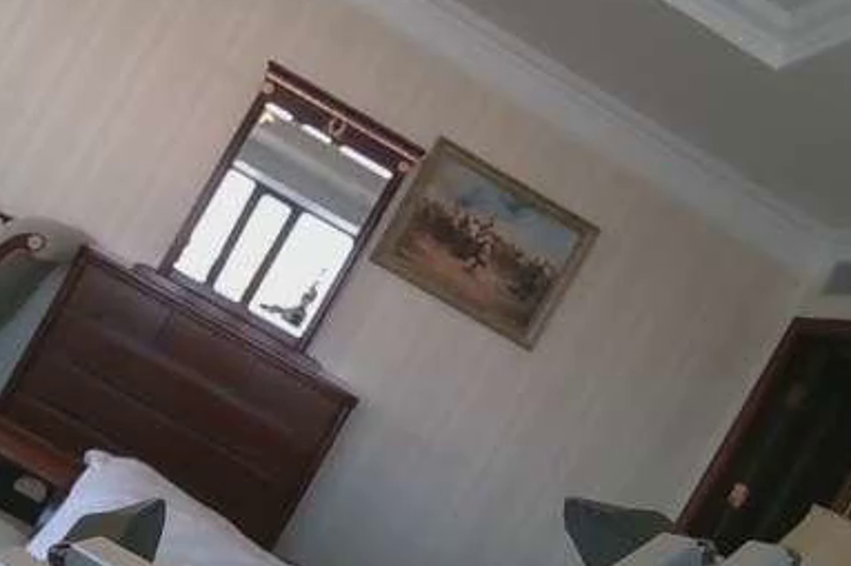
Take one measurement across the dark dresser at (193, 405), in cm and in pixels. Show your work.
Physical size ≈ 112.8 cm
Edges: (43, 323), (313, 472)
Size in pixels = sqrt((313 - 43)^2 + (472 - 323)^2) = 308 px
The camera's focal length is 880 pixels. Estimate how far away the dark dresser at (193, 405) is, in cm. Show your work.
Depth = focal length * physical size / size in pixels = 880 * 112.8 / 308 = 322.3 cm
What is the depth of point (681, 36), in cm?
293.1
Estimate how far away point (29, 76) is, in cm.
359.6
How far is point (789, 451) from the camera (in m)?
3.69
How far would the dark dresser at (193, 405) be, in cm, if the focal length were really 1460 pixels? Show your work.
Depth = focal length * physical size / size in pixels = 1460 * 112.8 / 308 = 534.7 cm
